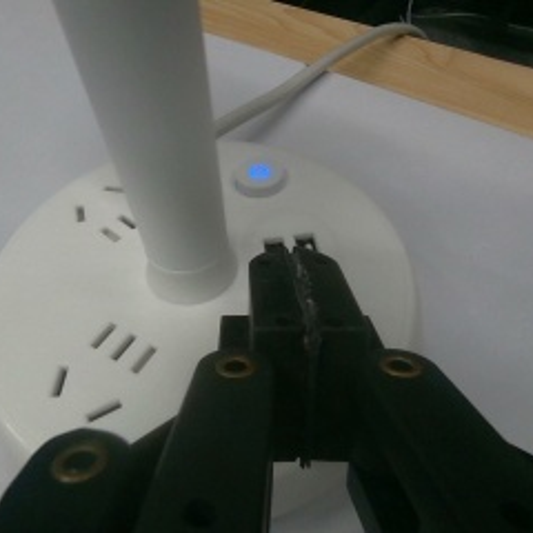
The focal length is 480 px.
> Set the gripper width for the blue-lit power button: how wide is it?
1.6 centimetres.
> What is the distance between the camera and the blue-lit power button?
14.7 centimetres.
